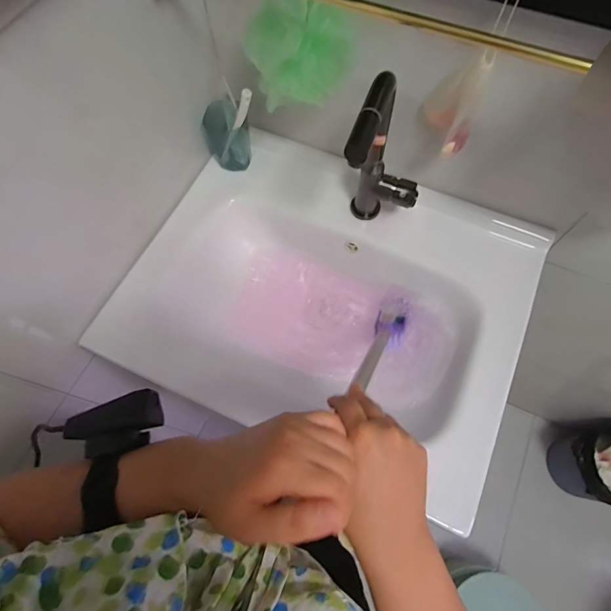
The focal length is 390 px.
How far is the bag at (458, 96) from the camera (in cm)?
47.6
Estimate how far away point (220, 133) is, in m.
0.648
